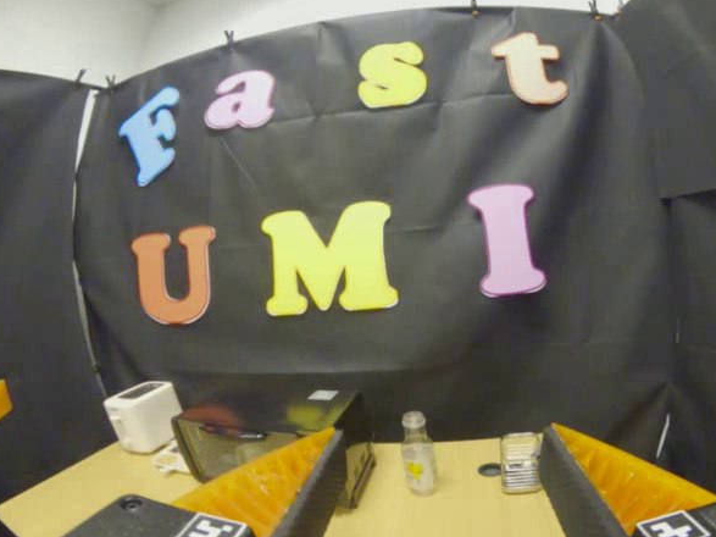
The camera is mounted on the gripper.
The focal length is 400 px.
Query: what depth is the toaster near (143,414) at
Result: 34.4 inches
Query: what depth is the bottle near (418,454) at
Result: 23.4 inches
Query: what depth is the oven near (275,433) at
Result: 22.7 inches
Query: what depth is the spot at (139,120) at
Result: 42.9 inches
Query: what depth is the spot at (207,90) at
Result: 43.3 inches
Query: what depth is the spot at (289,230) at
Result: 40.6 inches
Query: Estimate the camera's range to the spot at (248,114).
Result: 42.4 inches
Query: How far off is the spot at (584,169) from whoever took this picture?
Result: 33.6 inches
